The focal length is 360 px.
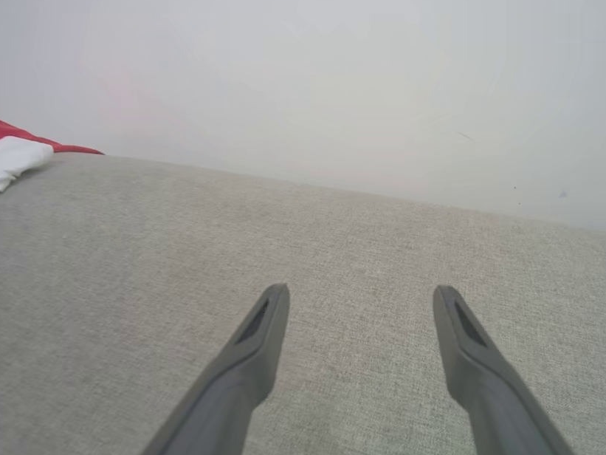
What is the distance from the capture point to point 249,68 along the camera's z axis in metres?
0.549

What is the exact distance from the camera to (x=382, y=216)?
31.0 centimetres

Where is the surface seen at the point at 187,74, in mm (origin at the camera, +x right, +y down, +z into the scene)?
(-169, -227, 593)

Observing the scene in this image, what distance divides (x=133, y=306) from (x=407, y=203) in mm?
244

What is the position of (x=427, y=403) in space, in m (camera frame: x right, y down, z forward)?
(0.055, 0.079, 0.152)

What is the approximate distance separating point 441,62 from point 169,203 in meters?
0.356

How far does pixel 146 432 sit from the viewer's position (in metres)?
0.155

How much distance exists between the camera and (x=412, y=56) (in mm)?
457

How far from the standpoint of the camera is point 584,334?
0.177 meters

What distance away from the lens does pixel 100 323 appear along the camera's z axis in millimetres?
212

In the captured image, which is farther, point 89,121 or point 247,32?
point 89,121

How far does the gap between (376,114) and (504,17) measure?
185mm

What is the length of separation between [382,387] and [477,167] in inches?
16.35

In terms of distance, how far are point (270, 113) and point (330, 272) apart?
39.2 centimetres

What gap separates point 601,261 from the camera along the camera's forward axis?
0.786 feet

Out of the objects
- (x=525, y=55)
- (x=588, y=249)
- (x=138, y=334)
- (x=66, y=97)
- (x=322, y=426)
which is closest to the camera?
(x=322, y=426)

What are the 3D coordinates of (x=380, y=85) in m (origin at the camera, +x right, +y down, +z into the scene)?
(0.103, -0.188, 0.488)

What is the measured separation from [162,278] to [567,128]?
479mm

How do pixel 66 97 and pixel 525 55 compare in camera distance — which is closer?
pixel 525 55

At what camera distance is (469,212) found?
0.330 meters

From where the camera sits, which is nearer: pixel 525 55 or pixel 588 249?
pixel 588 249

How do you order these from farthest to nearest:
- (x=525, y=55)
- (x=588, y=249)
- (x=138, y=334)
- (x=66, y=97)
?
(x=66, y=97)
(x=525, y=55)
(x=588, y=249)
(x=138, y=334)

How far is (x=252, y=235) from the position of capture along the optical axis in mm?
282
